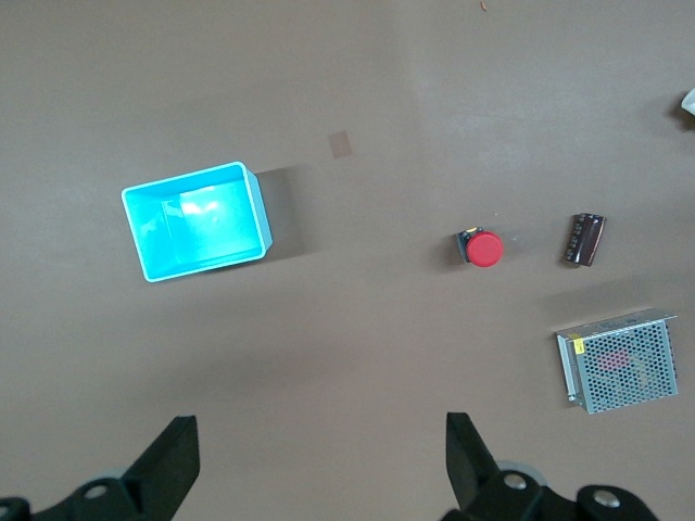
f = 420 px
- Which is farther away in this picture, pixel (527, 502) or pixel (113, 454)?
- pixel (113, 454)
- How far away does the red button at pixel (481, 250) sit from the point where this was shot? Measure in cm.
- around 45.0 cm
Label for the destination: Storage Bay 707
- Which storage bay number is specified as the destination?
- The specified destination is Storage Bay 707.
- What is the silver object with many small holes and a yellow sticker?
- A perforated metal case, resembling a power supply
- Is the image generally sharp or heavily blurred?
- Generally sharp
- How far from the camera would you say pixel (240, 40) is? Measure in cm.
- around 50.5 cm
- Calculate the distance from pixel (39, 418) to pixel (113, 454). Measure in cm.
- around 11.4 cm
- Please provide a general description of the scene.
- The photo looks down on a plain, greyish-brown surface holding a few separate items, including an empty bright blue bin, a small component with a round red top, a dark cylindrical part and a perforated metal case. Two black gripper fingers extend into view along the lower edge. A small part of a white object is also visible at the right edge.
